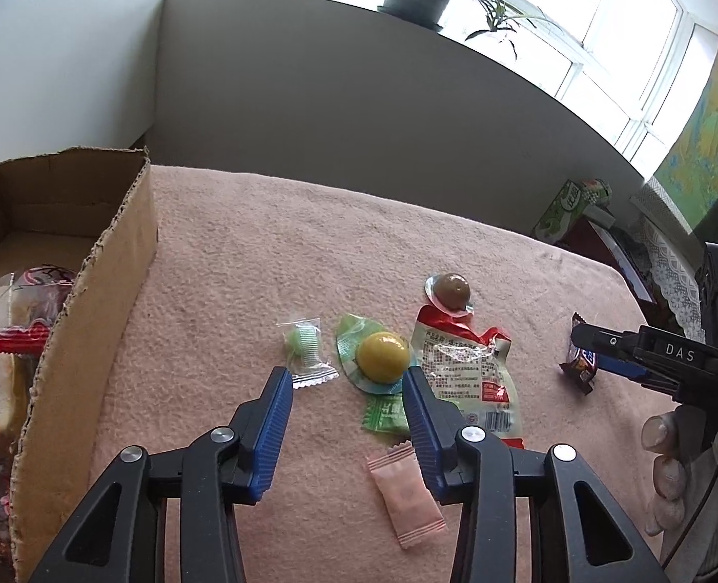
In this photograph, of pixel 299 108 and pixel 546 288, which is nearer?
pixel 546 288

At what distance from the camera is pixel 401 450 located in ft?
0.430

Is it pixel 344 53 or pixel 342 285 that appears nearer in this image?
pixel 342 285

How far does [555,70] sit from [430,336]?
178.8cm

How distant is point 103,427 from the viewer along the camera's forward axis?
9.6 cm

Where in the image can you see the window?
[610,40]

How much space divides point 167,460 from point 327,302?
0.133m

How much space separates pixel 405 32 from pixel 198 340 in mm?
648

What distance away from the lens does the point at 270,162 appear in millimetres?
652

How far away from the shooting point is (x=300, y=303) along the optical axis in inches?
7.04

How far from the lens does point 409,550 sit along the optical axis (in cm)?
10.5

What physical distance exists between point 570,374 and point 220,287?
26.4cm

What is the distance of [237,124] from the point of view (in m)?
0.569

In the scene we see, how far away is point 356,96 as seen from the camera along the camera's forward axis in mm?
562

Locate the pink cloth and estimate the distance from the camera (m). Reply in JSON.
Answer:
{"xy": [303, 240], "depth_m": 0.213}

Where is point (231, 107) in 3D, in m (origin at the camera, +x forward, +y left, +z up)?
(0.537, 0.262, 0.386)

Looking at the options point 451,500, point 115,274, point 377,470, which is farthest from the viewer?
point 377,470

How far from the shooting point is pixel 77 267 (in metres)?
0.135

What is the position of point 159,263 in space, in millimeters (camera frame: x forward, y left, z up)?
(162, 120, 17)
